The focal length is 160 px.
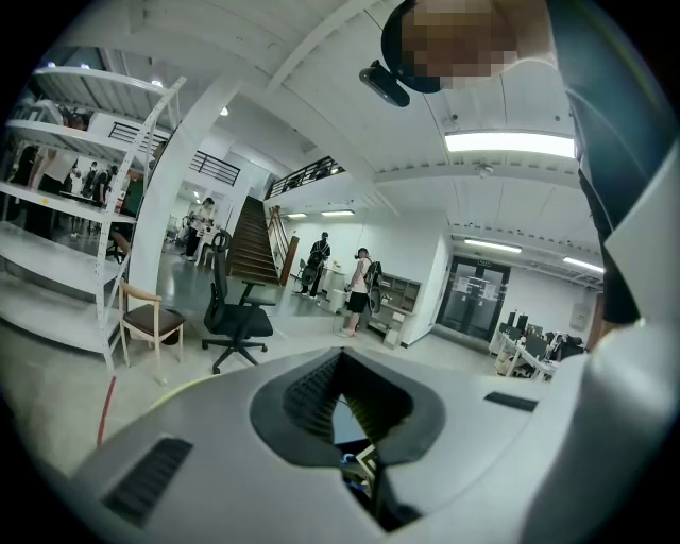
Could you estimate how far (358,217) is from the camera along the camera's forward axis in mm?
4039

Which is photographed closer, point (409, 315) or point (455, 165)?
point (455, 165)

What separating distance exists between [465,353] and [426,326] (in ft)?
3.994

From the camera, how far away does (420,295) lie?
2.703 m

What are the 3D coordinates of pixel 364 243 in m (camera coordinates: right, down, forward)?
(0.596, -0.642, 3.738)

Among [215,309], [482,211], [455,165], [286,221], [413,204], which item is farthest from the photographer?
[286,221]

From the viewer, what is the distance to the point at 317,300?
131.75 inches

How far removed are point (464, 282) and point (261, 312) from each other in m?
5.308

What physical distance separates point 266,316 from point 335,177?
279.8cm

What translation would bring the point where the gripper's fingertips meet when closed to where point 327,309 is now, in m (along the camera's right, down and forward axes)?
(-0.229, 0.659, 2.754)

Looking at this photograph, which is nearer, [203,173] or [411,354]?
[411,354]

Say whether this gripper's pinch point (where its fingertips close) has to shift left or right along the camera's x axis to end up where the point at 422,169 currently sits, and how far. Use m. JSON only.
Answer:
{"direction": "right", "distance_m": 1.115}

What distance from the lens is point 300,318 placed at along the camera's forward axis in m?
2.099

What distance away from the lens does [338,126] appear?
1.601 m

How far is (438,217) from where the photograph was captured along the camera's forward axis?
108.68 inches

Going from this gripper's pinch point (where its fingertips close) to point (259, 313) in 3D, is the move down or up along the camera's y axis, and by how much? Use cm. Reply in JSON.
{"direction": "down", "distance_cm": 36.5}

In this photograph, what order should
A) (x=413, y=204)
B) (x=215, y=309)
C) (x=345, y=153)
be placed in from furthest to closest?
(x=413, y=204) → (x=345, y=153) → (x=215, y=309)

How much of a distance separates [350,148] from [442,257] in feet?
9.359

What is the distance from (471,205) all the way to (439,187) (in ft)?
2.338

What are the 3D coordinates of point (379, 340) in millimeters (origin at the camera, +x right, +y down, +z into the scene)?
(750, 1313, 2817)

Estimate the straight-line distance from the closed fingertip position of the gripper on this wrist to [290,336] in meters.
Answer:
2.175

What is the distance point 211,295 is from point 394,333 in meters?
2.643

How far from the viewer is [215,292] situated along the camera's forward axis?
43.14 inches

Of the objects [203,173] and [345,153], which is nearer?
[345,153]

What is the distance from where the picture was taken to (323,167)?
3.716m

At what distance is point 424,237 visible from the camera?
113.01 inches

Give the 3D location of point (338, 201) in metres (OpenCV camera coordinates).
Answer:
(-0.037, -1.755, 3.841)
